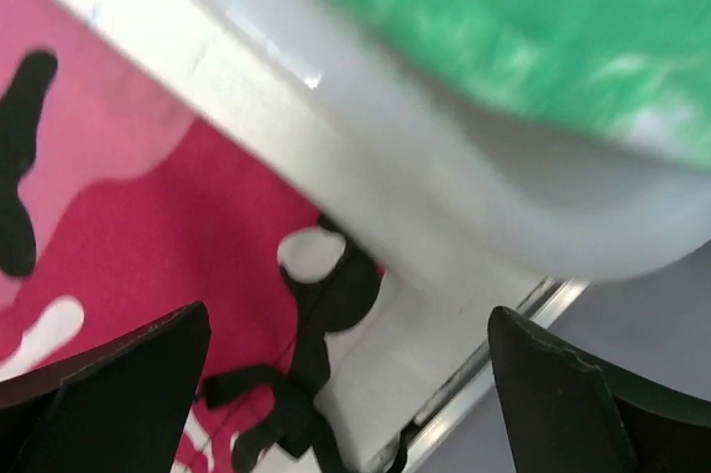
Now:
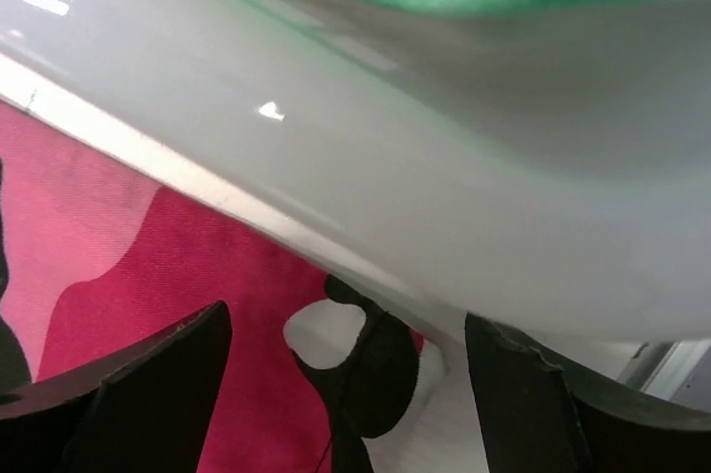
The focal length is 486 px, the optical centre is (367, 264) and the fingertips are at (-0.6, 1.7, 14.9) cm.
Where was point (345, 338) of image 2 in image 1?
[326, 261]
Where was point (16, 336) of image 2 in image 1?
[29, 213]
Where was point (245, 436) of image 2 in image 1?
[228, 324]
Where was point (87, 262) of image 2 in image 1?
[117, 163]
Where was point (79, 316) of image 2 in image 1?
[98, 207]
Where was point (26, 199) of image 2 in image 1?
[73, 98]
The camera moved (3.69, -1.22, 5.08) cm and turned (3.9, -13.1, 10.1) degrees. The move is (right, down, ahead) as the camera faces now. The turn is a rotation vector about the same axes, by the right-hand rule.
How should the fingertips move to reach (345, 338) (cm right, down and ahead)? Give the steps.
In image 1: (326, 261)
Lens distortion: small
With the camera's turn undone = (326, 261) rotated by (-3.9, 13.1, -10.1) degrees = (440, 292)
Disparity in x = 440 - 345 = 95 px
Pixels from centre = 440 - 367 = 73 px
Depth = (focal length · move right - pixels from centre · move ahead) / disparity = (486 · 3.69 - 73 · 5.08) / 95 = (1793.34 - 370.84) / 95 = 1422.5 / 95 = 15.0 cm
Right of the camera = (x - centre x) · depth / focal length = (345 - 367) · 15.0 / 486 = -0.7 cm
Down from the camera = (y - centre y) · depth / focal length = (338 - 264) · 15.0 / 486 = 2.3 cm
From the fingertips = (right, down, depth) - fingertips = (-0.7, 2.3, 15.0) - (-0.6, 1.7, 14.9) = (-0.1, 0.6, 0.1) cm
Would the fingertips close on that exact spot? yes
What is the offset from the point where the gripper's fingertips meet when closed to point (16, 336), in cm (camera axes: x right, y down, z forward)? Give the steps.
In image 1: (29, 213)
Lens distortion: small
With the camera's turn undone = (29, 213) rotated by (-3.9, 13.1, -10.1) degrees = (173, 294)
Disparity in x = 173 - 16 = 157 px
Pixels from centre = 173 - 367 = -194 px
Depth = (focal length · move right - pixels from centre · move ahead) / disparity = (486 · 3.69 - (-194) · 5.08) / 157 = (1793.34 - (-985.52)) / 157 = 2778.86 / 157 = 17.7 cm
Right of the camera ≈ -13.0 cm
Down from the camera ≈ 2.7 cm
From the fingertips = (right, down, depth) - fingertips = (-13.0, 2.7, 17.7) - (-0.6, 1.7, 14.9) = (-12.4, 1.0, 2.8) cm
Would the fingertips close on that exact spot? no
